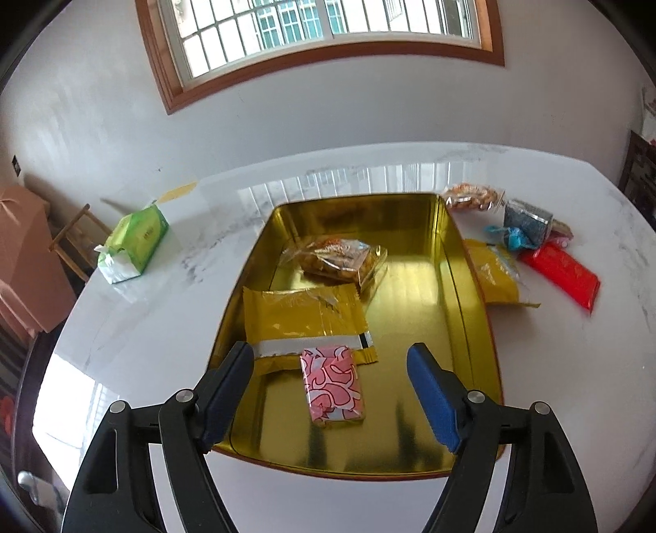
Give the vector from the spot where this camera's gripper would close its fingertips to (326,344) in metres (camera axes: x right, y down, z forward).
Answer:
(-0.001, 0.015, 0.050)

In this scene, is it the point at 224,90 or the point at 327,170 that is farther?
the point at 224,90

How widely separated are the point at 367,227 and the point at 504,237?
15.6 centimetres

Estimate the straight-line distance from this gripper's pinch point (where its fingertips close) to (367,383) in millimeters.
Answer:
63

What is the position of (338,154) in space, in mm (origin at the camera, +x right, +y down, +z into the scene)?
(19, -248, 471)

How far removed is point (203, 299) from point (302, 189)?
0.761 feet

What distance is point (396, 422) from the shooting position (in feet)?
0.475

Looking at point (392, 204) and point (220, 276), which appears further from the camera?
point (220, 276)

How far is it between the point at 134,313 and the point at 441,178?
0.496m

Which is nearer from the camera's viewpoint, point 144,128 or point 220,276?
point 220,276

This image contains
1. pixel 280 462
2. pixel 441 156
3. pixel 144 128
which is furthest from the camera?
pixel 144 128

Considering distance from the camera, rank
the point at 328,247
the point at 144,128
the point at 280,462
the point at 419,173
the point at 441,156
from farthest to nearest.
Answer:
1. the point at 144,128
2. the point at 441,156
3. the point at 419,173
4. the point at 328,247
5. the point at 280,462

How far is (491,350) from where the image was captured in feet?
0.389

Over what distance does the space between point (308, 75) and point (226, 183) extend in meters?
0.671

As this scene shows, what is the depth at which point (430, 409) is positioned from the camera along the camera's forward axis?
0.079 meters

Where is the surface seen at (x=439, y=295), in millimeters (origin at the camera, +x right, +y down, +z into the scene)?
(98, 17, 208)

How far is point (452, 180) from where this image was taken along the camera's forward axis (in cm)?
34.0

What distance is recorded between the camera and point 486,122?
0.843m

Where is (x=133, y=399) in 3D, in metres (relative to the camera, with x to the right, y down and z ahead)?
(-0.209, 0.131, 0.184)

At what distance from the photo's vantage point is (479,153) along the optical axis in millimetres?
403

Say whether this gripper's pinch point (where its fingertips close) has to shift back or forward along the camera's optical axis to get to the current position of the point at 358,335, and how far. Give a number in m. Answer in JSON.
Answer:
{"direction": "forward", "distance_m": 0.059}

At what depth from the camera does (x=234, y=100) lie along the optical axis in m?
0.816

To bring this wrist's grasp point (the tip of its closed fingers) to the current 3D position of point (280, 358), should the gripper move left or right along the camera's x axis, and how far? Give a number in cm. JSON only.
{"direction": "left", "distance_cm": 3.5}

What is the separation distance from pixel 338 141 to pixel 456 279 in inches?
38.65

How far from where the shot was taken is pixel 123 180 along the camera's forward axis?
1009mm

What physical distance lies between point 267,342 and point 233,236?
20.9cm

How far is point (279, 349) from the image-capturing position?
0.176 m
